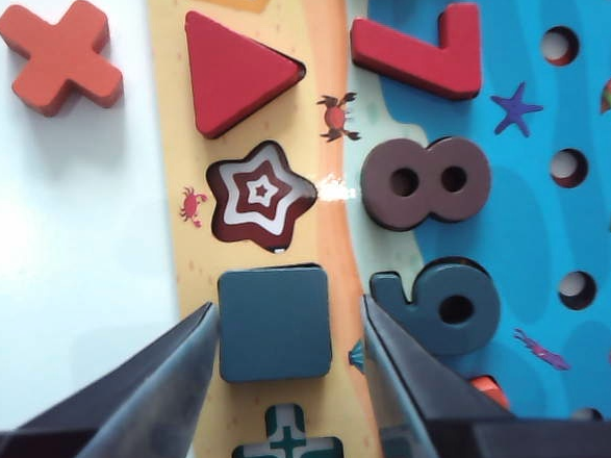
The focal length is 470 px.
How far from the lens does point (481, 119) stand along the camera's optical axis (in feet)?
0.489

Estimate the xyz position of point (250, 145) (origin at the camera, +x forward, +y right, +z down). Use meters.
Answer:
(0.149, -0.017, -0.026)

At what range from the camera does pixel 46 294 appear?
149mm

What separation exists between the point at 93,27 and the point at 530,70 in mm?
134

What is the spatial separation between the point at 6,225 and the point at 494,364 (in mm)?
158

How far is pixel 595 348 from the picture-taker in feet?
0.495

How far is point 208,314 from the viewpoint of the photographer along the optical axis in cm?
10.8

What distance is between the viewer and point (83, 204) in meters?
0.151

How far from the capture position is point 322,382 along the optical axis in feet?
0.492

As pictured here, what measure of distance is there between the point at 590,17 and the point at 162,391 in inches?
6.47

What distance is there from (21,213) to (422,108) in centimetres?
12.8

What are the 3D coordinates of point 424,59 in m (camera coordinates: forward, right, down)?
(0.143, 0.036, -0.051)

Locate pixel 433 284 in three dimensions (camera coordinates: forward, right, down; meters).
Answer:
(0.142, 0.039, 0.017)

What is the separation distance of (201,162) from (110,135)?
3.1 centimetres

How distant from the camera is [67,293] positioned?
15.0cm

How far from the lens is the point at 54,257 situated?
0.490ft

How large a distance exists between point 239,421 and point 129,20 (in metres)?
0.132

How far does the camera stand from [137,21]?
6.07 inches
